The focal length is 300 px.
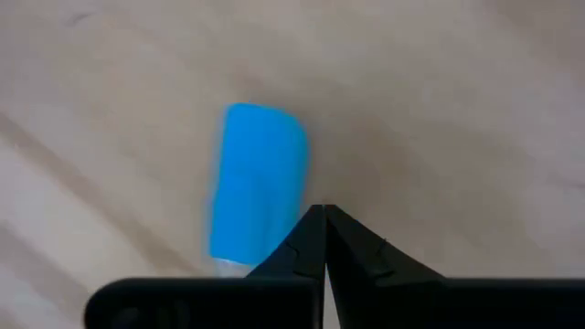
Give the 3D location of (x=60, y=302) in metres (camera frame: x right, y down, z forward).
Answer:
(-0.117, 0.068, 0.147)

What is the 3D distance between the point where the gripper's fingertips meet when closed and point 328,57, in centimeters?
6.8

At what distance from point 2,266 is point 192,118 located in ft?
0.390

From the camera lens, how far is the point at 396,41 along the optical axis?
4.82 inches

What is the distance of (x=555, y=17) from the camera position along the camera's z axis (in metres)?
0.117

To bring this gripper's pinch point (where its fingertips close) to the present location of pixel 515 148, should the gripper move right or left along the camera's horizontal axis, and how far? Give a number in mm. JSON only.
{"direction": "right", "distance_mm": 85}

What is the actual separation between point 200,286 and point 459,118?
12.7 centimetres

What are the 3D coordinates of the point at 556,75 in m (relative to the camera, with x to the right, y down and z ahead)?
(0.107, -0.037, 0.120)

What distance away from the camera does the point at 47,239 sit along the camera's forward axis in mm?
140

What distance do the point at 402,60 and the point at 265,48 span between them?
0.058 meters

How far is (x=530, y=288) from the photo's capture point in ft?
0.111

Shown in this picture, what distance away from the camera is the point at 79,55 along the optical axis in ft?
0.419

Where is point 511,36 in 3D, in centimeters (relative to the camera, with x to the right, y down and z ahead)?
(8.8, -5.3, 11.9)

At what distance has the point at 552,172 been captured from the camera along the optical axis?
5.01 inches

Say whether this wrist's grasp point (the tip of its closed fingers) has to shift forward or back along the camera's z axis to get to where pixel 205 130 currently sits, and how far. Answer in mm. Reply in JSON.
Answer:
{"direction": "forward", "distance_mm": 22}

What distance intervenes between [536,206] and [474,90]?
0.195 ft

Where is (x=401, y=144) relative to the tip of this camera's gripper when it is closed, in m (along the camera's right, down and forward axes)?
(0.037, -0.028, 0.020)

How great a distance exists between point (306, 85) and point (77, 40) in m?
0.102

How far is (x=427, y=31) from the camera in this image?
120 millimetres

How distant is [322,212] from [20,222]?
0.145 m

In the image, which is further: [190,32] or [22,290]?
[22,290]

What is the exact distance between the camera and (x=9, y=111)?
0.131 meters

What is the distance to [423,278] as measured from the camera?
57 mm
